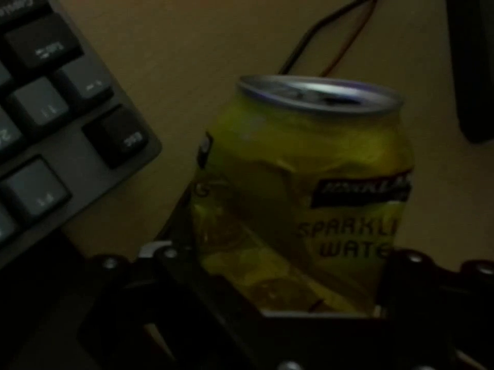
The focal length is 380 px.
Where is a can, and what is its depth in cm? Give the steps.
Position in the image: (301, 183)
Edges: (191, 184), (405, 203)
Size in pixels = √((405 − 191)² + (203 − 184)²) = 215 px
Actual size ≈ 6.8 cm
Distance = focal length × actual size / size in pixels = 380 × 6.8 / 215 = 12.0 cm
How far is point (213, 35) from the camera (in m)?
0.209
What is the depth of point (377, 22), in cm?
27.8
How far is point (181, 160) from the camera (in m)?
0.189
